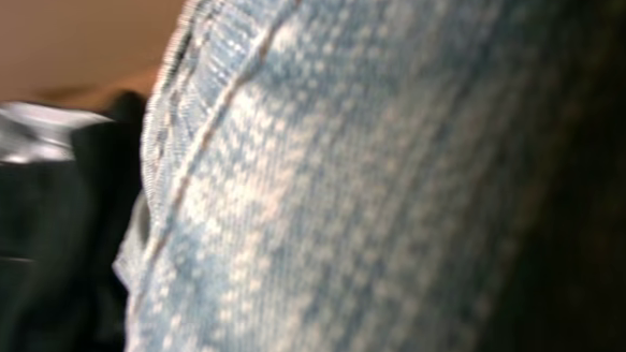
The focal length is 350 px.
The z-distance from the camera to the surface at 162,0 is 28.4 cm.
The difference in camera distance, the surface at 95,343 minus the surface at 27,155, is -6.9 cm.
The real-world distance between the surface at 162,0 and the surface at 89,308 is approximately 24.8 cm.
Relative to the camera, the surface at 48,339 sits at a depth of 26.4 cm.
